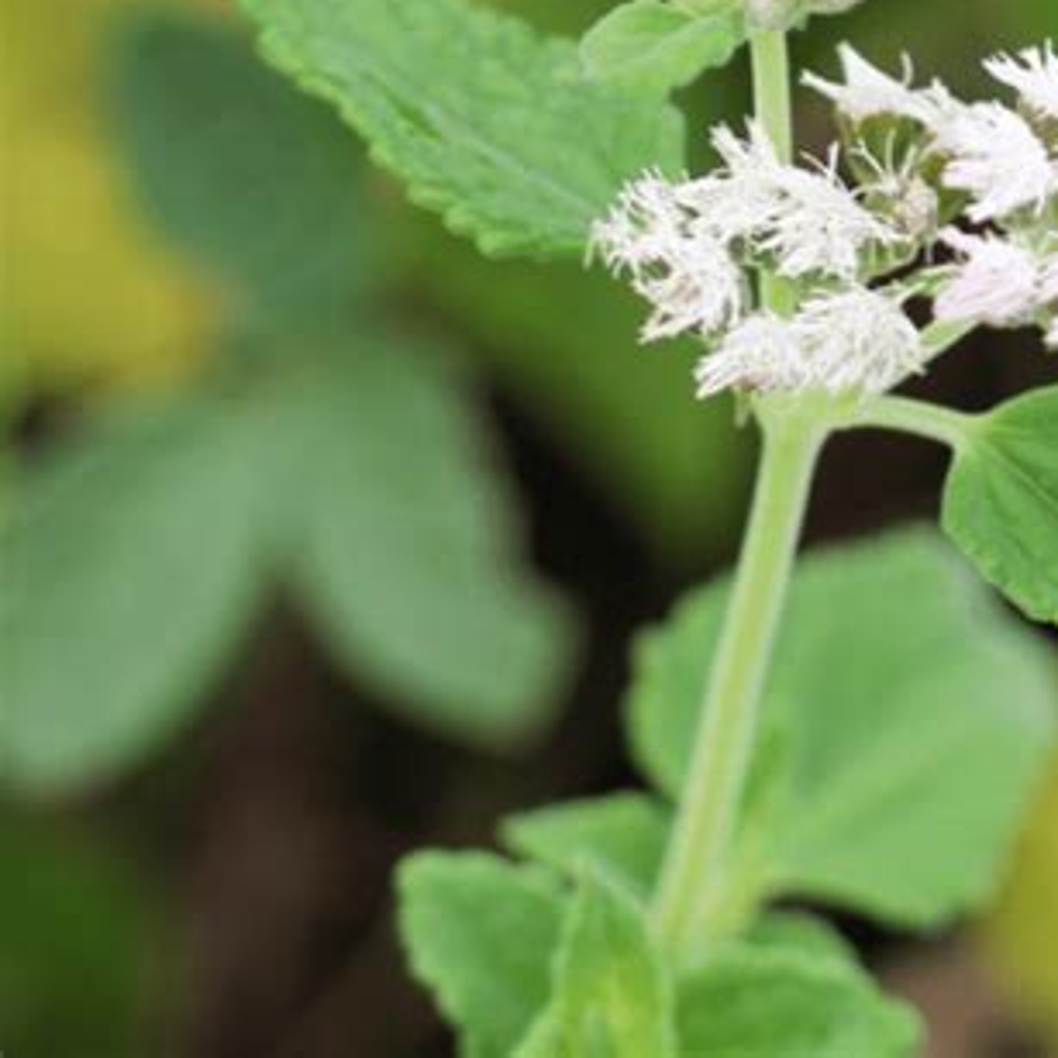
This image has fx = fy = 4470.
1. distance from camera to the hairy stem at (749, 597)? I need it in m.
0.195 m
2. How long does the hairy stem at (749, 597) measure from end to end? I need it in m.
0.040 m
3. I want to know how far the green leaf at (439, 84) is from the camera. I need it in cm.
19.8 cm
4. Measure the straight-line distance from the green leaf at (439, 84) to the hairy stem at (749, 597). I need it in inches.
1.0 in
